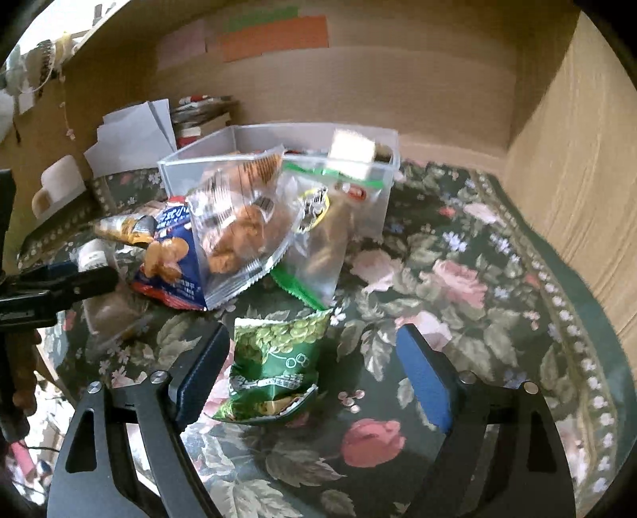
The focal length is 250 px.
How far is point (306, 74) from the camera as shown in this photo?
31.9 centimetres

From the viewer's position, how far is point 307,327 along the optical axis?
0.110 m

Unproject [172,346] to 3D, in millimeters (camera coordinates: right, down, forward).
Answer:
(-89, 52, 134)

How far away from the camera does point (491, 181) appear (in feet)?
1.041

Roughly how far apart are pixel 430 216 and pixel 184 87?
52.2 cm

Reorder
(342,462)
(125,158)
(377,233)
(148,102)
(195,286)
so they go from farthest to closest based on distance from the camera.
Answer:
(125,158) → (148,102) → (377,233) → (195,286) → (342,462)

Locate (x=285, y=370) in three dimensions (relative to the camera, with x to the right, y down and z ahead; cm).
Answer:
(-1.1, 4.4, 9.6)

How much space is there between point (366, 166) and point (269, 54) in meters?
0.331

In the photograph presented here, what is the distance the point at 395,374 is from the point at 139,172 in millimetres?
449

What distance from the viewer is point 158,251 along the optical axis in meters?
0.148

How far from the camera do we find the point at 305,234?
0.144 meters

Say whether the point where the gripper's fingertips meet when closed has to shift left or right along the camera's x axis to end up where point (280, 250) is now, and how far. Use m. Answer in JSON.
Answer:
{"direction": "left", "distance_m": 0.020}

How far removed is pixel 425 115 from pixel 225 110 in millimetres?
354

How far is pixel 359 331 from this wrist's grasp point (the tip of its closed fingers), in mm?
28

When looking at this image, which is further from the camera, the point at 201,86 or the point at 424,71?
the point at 201,86

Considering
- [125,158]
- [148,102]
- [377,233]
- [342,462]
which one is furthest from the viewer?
[125,158]

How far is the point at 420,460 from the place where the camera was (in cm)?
7.5

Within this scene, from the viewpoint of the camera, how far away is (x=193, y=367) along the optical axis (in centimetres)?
7.3

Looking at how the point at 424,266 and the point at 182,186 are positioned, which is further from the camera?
the point at 182,186

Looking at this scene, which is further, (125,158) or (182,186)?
(125,158)

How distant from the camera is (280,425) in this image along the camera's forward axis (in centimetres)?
9.7

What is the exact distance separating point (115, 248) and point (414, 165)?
43.5cm

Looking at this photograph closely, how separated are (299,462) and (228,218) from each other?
131mm

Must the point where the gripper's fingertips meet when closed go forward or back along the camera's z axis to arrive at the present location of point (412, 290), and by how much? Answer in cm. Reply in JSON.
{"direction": "forward", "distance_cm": 3.4}

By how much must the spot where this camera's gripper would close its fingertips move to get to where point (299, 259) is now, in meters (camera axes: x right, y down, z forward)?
(-0.009, -0.040, 0.023)

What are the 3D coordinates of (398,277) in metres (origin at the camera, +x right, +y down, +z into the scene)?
(0.064, 0.009, 0.177)

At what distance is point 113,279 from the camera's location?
0.444ft
